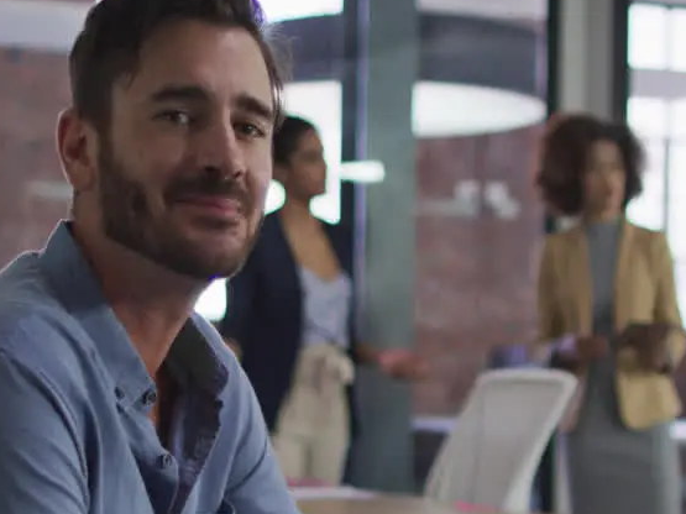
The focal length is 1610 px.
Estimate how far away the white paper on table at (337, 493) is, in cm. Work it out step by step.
Endpoints: (291, 493), (371, 492)
Actual size ≈ 18.8 cm
Apparent size = √((371 − 291)² + (493 − 492)²) = 80 px
Depth = focal length × actual size ÷ apparent size = 1610 × 18.8 ÷ 80 = 378.4 cm
